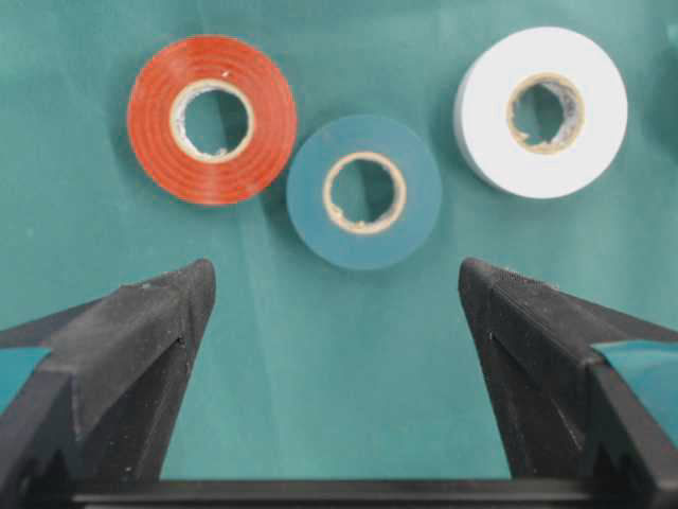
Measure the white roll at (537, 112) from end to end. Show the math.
Real size ≈ 7.9 cm
Edges: (453, 112), (626, 112)
Size in pixels = 626 − 453 = 173 px
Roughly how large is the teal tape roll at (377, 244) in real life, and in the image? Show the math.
Real size ≈ 7.0 cm
Edges: (287, 192), (441, 192)
Size in pixels = 441 − 287 = 154 px
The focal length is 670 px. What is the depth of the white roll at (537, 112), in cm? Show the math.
Depth = focal length × real size ÷ size in pixels = 670 × 7.9 ÷ 173 = 30.6 cm
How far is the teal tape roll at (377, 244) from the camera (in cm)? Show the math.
Depth = focal length × real size ÷ size in pixels = 670 × 7.0 ÷ 154 = 30.5 cm
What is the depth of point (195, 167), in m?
0.303
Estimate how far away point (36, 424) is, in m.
0.086
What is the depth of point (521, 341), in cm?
12.6
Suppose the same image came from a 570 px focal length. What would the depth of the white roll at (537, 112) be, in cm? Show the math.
Depth = focal length × real size ÷ size in pixels = 570 × 7.9 ÷ 173 = 26.0 cm
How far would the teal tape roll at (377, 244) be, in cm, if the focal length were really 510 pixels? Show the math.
Depth = focal length × real size ÷ size in pixels = 510 × 7.0 ÷ 154 = 23.2 cm
